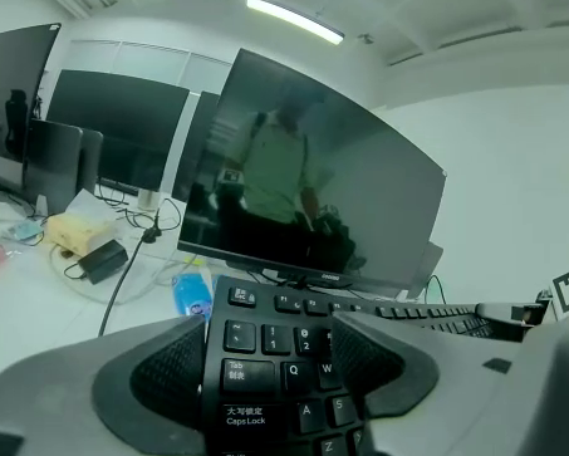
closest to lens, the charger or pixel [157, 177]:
charger
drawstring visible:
no
